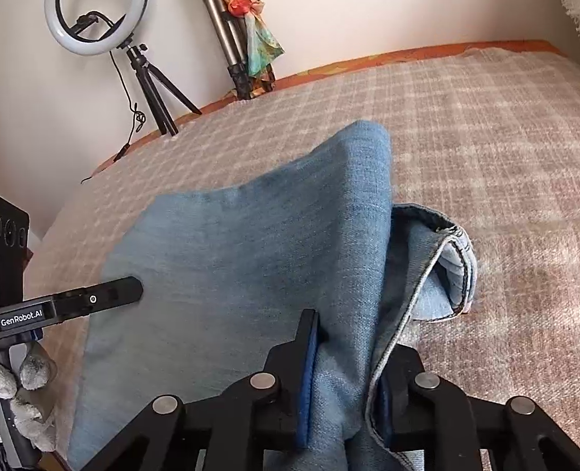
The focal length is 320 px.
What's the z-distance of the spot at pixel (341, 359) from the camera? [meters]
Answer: 0.090 meters.
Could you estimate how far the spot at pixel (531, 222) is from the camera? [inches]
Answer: 6.4 inches.
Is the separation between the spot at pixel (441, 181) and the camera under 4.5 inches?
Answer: No.
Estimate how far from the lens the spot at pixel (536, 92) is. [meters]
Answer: 0.243 meters.
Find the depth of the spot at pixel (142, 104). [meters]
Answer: 0.673 meters.
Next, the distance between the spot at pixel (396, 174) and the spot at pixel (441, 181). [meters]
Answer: 0.038 meters.
